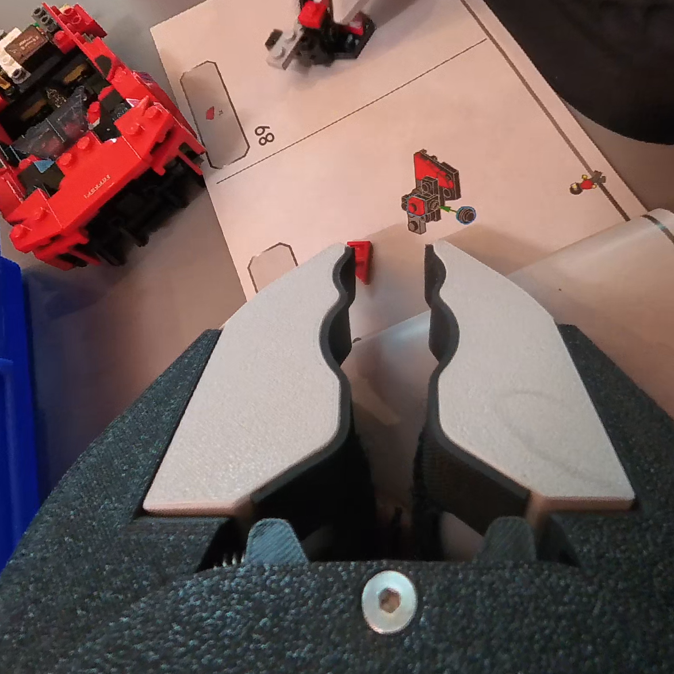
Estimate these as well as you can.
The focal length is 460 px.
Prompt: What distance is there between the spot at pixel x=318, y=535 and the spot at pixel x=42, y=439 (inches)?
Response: 4.2

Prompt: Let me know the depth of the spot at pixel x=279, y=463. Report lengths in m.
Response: 0.073

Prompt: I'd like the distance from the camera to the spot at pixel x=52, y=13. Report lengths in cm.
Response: 18.9

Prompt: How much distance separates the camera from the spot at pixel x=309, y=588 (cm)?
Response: 5.6

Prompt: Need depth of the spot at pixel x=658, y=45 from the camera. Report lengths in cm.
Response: 11.7

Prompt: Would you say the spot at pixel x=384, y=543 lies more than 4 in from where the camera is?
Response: yep

